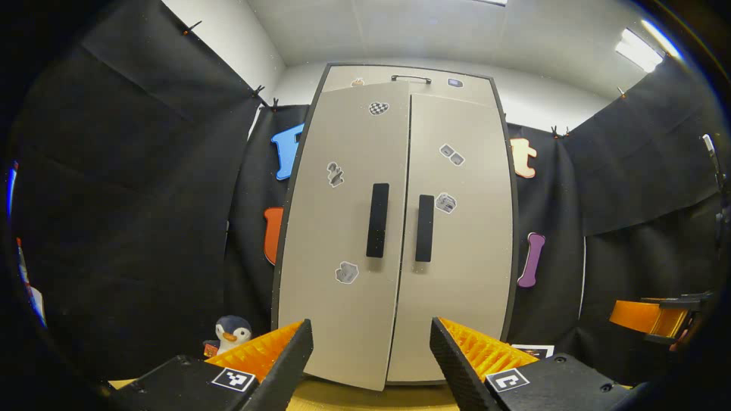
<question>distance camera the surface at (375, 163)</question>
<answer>Roughly 474mm.</answer>
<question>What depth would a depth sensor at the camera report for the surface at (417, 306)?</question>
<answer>The depth is 400mm.</answer>
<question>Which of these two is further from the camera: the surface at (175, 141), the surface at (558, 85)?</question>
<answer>The surface at (558, 85).</answer>
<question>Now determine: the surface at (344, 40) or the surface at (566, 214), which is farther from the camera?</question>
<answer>The surface at (344, 40) is deeper.</answer>
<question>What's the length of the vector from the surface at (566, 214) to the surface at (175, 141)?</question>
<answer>~1666mm</answer>
